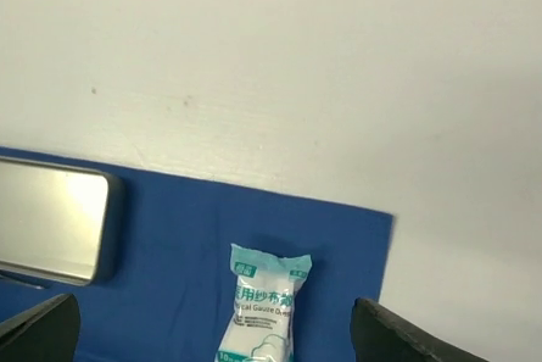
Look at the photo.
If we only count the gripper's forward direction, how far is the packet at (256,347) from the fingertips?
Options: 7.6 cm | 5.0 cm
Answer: 7.6 cm
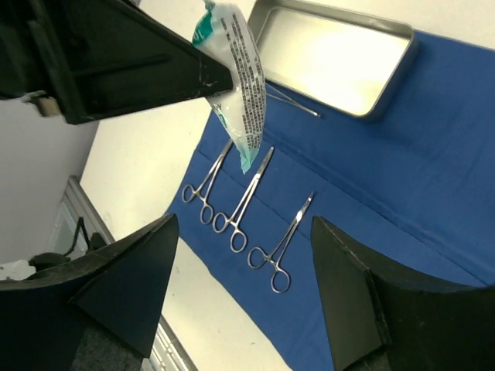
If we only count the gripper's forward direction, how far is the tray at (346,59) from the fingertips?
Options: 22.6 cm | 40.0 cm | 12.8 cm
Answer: 22.6 cm
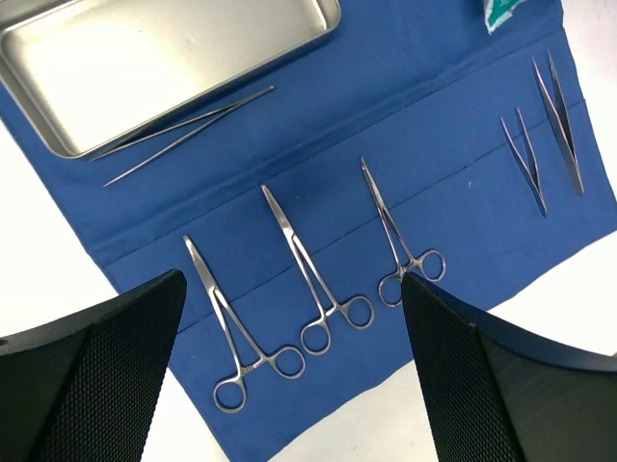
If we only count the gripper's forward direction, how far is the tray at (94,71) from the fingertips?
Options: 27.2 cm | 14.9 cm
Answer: 14.9 cm
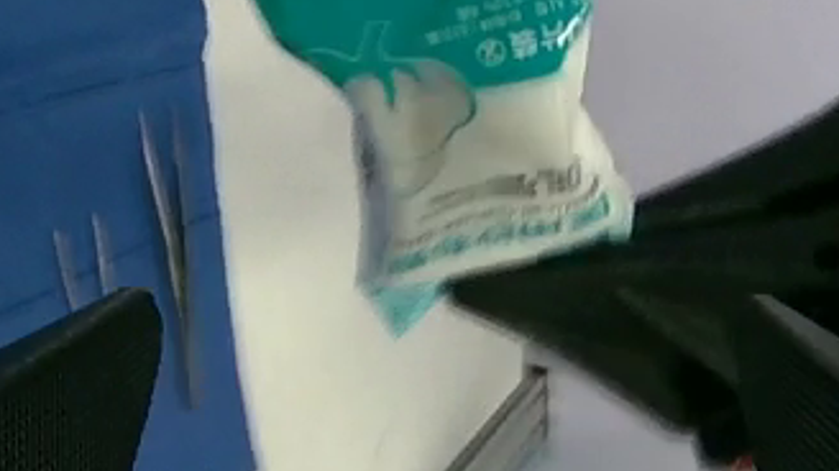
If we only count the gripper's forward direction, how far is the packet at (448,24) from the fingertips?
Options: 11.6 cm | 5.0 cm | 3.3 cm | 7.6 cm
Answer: 5.0 cm
